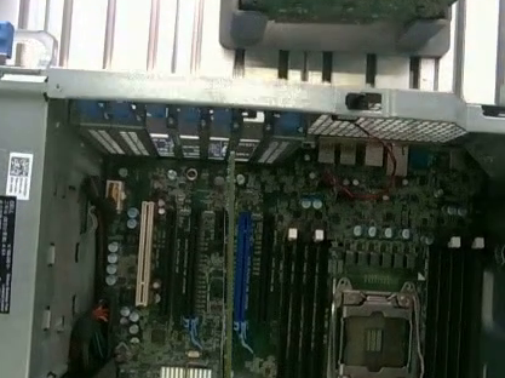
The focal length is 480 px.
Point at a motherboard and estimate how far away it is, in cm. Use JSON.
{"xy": [290, 281], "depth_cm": 40.2}
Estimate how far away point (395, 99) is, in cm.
25.8
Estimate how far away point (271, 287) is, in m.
0.402
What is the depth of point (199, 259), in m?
0.402
